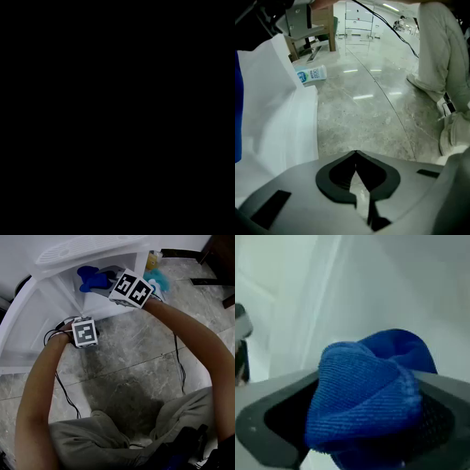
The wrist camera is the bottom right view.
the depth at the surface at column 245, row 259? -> 24.4 centimeters
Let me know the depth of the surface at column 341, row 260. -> 14.3 centimeters
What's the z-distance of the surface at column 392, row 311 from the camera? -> 18.7 centimeters
